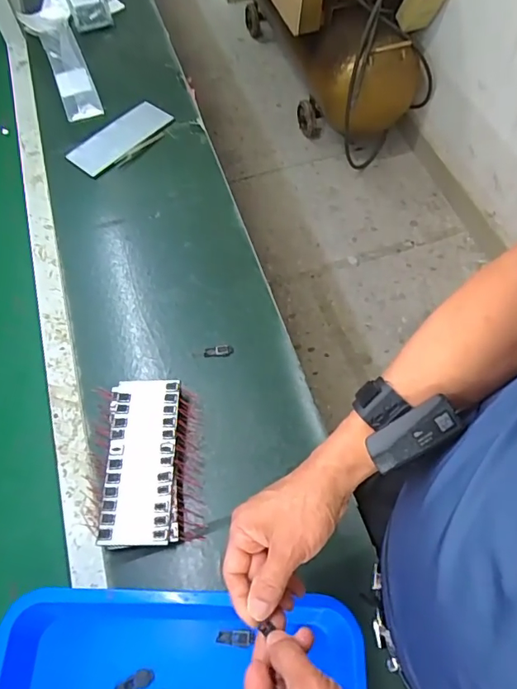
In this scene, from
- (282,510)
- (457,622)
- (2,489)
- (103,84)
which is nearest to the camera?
(457,622)

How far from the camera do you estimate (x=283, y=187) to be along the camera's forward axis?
176.4 centimetres

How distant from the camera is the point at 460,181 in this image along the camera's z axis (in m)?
1.74

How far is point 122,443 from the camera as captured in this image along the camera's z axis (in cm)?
59.9

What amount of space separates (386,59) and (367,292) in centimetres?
72.5

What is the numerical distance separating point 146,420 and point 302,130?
63.89 inches

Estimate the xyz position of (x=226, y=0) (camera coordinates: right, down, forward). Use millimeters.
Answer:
(-144, -1560, 2207)

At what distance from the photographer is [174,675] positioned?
50.8cm

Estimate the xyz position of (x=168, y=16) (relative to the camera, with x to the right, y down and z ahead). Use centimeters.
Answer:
(-36.8, -133.3, 198.1)

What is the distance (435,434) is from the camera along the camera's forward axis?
1.168ft

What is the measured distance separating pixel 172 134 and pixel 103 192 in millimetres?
175

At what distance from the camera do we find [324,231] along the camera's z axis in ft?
5.64

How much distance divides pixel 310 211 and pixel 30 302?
120.6cm

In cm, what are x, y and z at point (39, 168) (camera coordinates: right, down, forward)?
(-38.6, -31.0, 85.6)

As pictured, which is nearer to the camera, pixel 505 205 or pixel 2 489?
pixel 2 489

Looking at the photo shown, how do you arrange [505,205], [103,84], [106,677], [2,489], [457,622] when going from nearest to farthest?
[457,622]
[106,677]
[2,489]
[103,84]
[505,205]

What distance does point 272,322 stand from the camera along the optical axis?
705 millimetres

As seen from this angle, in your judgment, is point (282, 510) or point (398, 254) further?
point (398, 254)

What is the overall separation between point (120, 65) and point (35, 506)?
2.776 feet

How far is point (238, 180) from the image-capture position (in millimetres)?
1825

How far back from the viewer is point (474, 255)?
1707 mm

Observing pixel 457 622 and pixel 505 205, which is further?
pixel 505 205

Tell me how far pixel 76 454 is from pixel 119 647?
228mm
